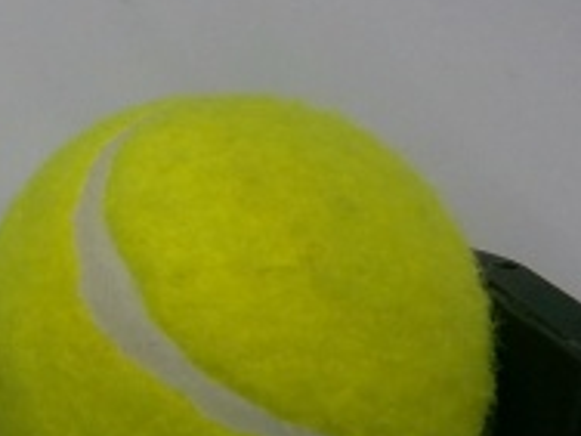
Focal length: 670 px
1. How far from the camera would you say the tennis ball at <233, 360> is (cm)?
5.3
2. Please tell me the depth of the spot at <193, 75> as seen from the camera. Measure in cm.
15.2
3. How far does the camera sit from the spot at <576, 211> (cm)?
14.9
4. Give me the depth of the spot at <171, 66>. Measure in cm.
15.3
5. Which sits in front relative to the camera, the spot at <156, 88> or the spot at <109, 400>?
spot at <109, 400>
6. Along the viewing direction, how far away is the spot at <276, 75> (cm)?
15.5
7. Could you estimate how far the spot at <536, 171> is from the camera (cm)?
15.2
